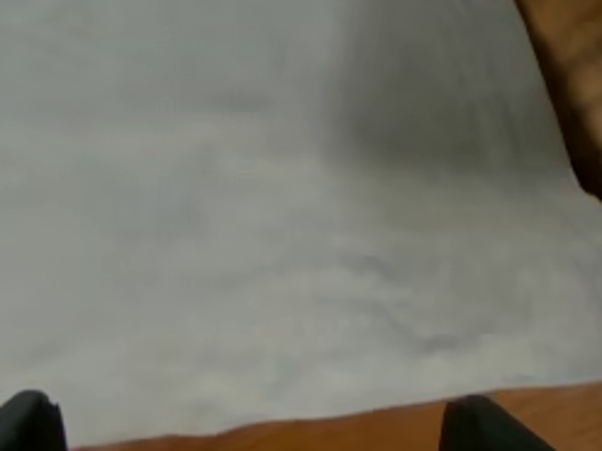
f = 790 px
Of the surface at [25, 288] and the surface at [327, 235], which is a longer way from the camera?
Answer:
The surface at [25, 288] is further.
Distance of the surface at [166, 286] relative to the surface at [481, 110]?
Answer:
Roughly 11 centimeters.
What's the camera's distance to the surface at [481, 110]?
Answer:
It's roughly 18 centimeters from the lens.
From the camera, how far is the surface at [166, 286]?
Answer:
24 centimeters.
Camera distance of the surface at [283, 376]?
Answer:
I'd estimate 26 centimeters.
